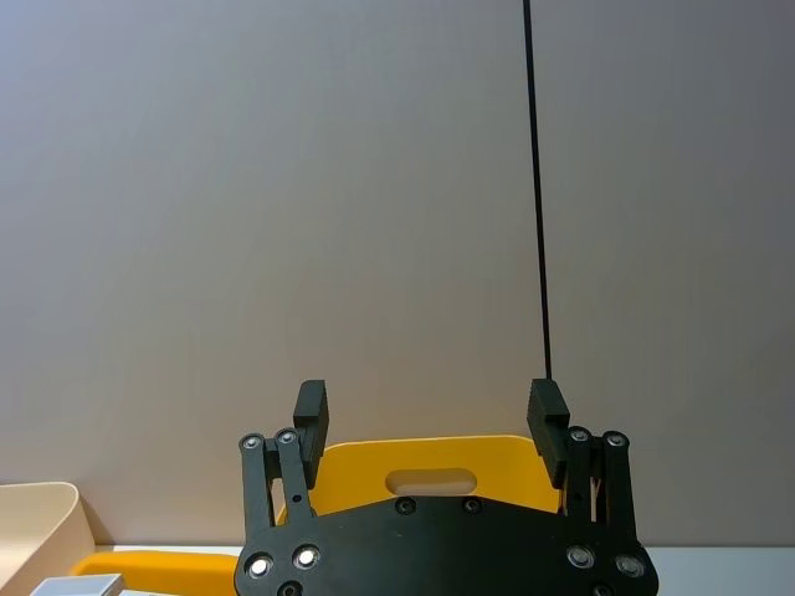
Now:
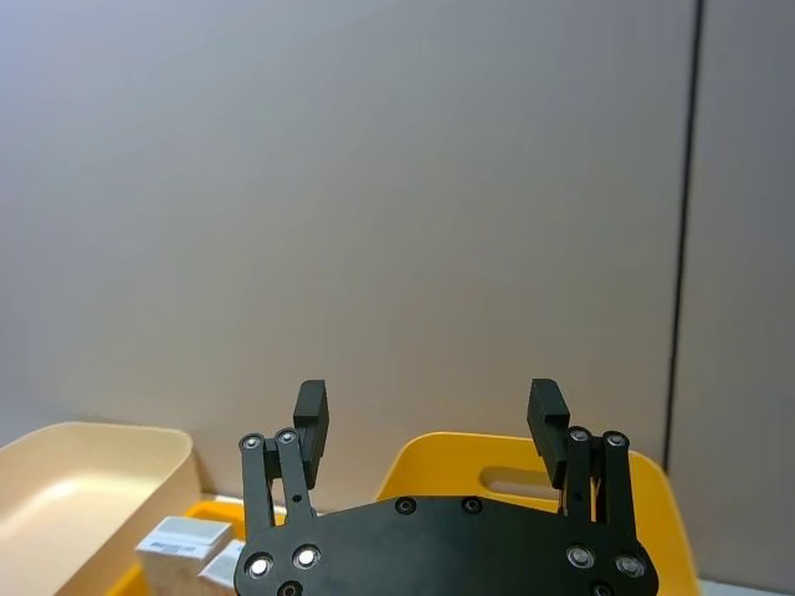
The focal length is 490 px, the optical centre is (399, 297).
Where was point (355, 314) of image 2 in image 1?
[245, 333]
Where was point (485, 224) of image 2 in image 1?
[364, 231]
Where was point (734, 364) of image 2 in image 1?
[601, 344]
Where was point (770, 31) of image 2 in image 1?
[591, 45]
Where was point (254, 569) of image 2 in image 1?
on the gripper
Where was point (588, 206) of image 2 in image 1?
[458, 208]
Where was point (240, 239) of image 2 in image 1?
[113, 265]
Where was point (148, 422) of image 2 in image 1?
[24, 477]
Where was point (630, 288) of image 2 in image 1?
[504, 283]
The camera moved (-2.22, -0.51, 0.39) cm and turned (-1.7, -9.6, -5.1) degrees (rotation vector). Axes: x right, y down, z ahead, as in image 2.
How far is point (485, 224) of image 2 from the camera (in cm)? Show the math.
Match in image 1: (364, 231)
Lens distortion: small
Without the rotation = (364, 231) rotated by (1.7, 9.6, 5.1) degrees = (453, 217)
Disparity in x = 453 - 485 = -32 px
Pixels from centre = 453 - 399 = 54 px
Depth = (focal length × move right - pixels from centre × move ahead) / disparity = (490 × (-2.22) - 54 × 0.39) / (-32) = (-1087.8 - 21.06) / (-32) = -1108.86 / (-32) = 34.7 cm
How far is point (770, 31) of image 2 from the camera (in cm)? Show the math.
Match in image 1: (591, 45)
Lens distortion: small
Without the rotation = (591, 45) rotated by (1.7, 9.6, 5.1) degrees = (723, 26)
Disparity in x = 723 - 770 = -47 px
Pixels from centre = 723 - 399 = 324 px
Depth = (focal length × move right - pixels from centre × move ahead) / disparity = (490 × (-2.22) - 324 × 0.39) / (-47) = (-1087.8 - 126.36) / (-47) = -1214.16 / (-47) = 25.8 cm
